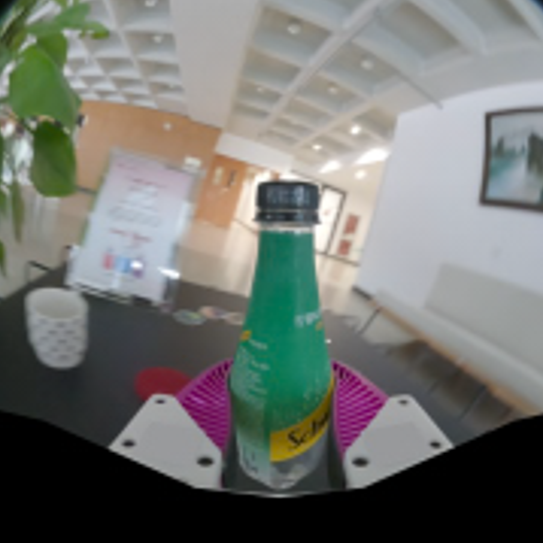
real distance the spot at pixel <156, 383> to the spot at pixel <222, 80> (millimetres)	4863
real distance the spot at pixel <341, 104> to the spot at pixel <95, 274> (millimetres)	5012
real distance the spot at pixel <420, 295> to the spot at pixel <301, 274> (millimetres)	2896
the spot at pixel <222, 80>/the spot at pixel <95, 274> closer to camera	spot at pixel <95, 274>
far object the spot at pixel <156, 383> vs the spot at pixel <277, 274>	spot at pixel <156, 383>
